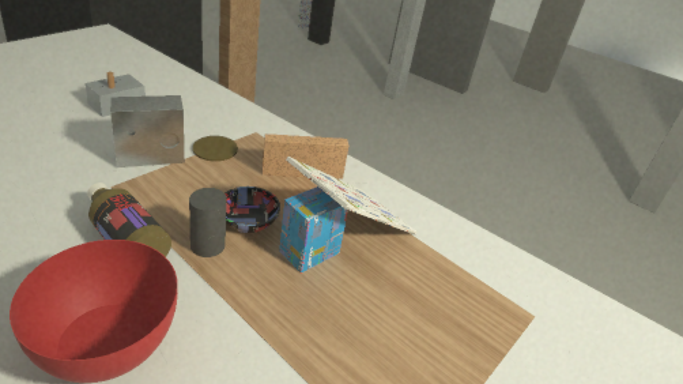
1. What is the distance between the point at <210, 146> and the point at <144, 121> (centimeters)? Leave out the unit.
15.1
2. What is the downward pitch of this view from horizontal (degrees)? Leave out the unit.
36
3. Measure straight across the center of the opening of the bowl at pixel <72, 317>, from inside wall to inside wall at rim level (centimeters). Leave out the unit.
16.7
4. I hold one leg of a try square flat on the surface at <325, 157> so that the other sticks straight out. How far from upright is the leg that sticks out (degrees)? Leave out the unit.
90
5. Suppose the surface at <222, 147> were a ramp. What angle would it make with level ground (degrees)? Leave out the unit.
0
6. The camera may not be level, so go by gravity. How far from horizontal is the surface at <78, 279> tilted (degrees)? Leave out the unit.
67
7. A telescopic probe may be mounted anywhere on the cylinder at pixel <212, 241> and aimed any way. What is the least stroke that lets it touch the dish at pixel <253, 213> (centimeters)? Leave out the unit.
0.9
